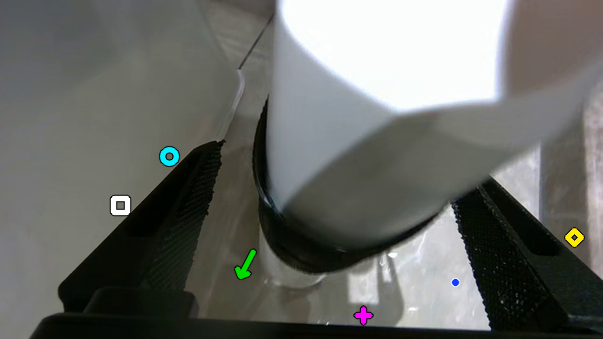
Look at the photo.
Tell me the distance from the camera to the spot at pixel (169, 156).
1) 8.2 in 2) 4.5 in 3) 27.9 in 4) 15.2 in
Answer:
1)
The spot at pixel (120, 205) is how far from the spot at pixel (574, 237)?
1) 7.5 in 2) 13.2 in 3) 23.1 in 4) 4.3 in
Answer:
2)
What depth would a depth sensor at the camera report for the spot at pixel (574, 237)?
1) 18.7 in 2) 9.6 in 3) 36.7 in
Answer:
2)
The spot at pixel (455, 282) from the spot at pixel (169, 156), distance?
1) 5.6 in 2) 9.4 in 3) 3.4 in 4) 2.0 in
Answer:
2)
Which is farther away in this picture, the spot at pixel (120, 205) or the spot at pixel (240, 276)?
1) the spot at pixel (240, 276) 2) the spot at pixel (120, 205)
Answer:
1)
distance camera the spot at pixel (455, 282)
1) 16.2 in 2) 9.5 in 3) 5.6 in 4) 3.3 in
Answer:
2)
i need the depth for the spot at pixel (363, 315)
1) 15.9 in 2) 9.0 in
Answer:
2)
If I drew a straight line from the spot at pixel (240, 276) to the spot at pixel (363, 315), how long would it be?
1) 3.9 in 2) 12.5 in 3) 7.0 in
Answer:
1)
